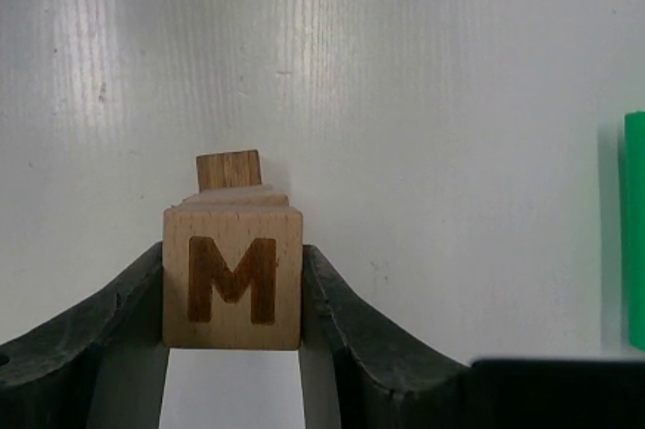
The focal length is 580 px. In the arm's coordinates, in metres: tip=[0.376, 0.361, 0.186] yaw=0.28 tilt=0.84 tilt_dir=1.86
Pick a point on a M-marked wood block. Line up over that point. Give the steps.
M-marked wood block: at (230, 254)
Going straight down, the gripper lands at: (236, 256)
Offset right in the picture ≈ -0.001 m
Offset up in the picture ≈ 0.005 m
Picture right, in the arm's axes = (cos(yaw), sin(yaw)) = (cos(0.28), sin(0.28)) = (0.961, 0.276)
Picture up, in the arm's axes = (-sin(yaw), cos(yaw)) = (-0.276, 0.961)
Move = offset right × picture right + offset up × picture up = -0.001 × (0.961, 0.276) + 0.005 × (-0.276, 0.961) = (-0.002, 0.005) m
Goal = tip + move = (0.376, 0.361) + (-0.002, 0.005) = (0.374, 0.366) m
Length of the move = √((-0.002)² + 0.005²) = 0.005 m
Lined up already (within 0.02 m)? 0.005 < 0.02, so yes
